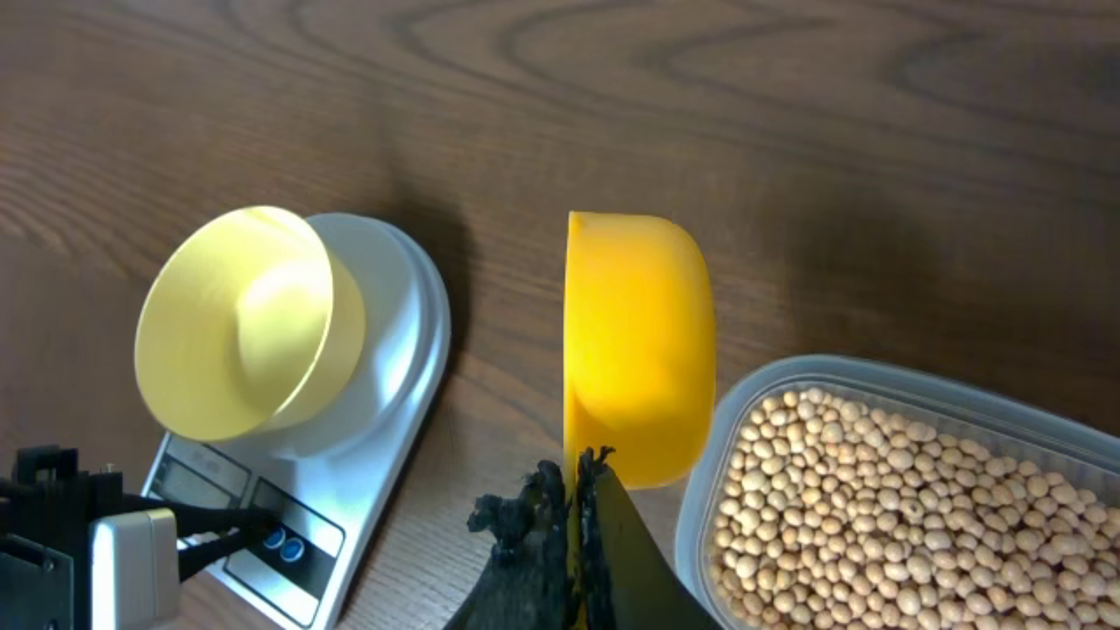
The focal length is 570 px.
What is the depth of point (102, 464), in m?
0.376
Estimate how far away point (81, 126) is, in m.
0.490
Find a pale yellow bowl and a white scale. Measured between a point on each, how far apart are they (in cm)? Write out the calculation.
Pale yellow bowl: pixel (251, 331), depth ≈ 32.4 cm
White scale: pixel (312, 471), depth ≈ 30.7 cm
Offset in the image plane ≈ 8.7 cm
Depth offset = 32.4 − 30.7 = 1.7 cm
Straight-line distance = √(offset in the image plane² + depth offset²) = √(8.7² + 1.7²) = 8.9 cm
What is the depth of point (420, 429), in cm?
32.1
